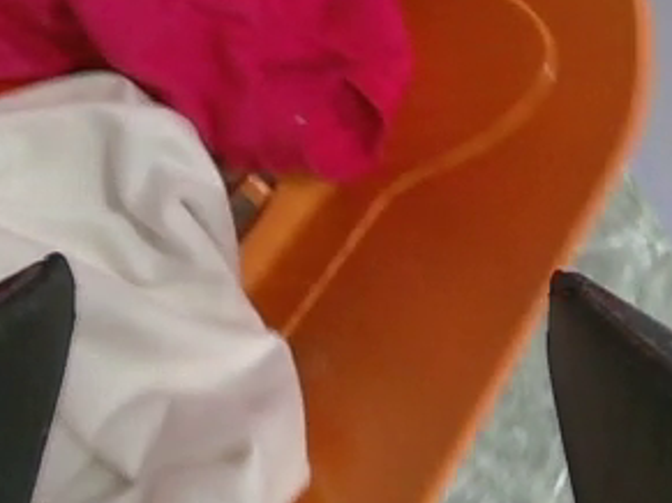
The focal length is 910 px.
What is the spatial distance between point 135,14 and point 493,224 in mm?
151

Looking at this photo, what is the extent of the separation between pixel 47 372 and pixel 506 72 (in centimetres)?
27.3

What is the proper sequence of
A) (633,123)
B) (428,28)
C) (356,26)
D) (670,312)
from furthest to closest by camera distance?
(670,312)
(428,28)
(356,26)
(633,123)

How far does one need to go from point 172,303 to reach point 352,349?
7.1cm

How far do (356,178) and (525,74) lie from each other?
9.1cm

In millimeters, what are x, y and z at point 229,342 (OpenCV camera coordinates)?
(-36, 30, 308)

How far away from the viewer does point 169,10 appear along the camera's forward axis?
0.277 meters

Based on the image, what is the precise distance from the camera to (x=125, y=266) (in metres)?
0.293

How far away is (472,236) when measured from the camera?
0.340 m

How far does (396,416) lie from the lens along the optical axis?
29.8 centimetres

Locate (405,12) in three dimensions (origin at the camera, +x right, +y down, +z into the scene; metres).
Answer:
(0.031, -0.107, 0.396)

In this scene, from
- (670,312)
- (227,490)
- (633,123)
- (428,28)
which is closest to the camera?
(227,490)

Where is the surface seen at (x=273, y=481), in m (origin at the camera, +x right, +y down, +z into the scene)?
(-0.018, 0.068, 0.276)

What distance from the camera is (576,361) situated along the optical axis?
0.440 ft

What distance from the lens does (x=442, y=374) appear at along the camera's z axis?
299mm

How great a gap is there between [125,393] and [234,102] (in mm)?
104

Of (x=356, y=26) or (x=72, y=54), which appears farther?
(x=356, y=26)

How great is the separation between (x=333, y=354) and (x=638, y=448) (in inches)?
9.21

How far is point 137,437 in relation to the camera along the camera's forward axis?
29.0 centimetres

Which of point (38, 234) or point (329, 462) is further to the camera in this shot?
point (329, 462)

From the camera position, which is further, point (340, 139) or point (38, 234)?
point (340, 139)

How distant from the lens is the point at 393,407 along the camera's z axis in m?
0.301

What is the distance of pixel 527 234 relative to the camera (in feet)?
1.059
